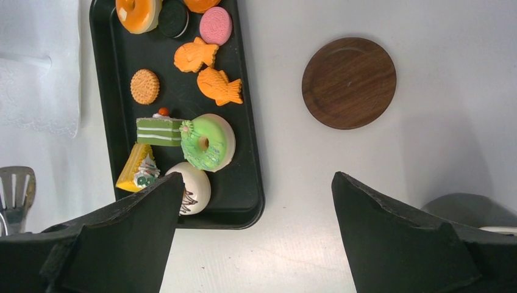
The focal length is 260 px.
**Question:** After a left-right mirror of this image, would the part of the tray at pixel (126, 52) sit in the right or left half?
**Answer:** Right.

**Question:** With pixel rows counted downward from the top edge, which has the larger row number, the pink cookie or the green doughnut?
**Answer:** The green doughnut.

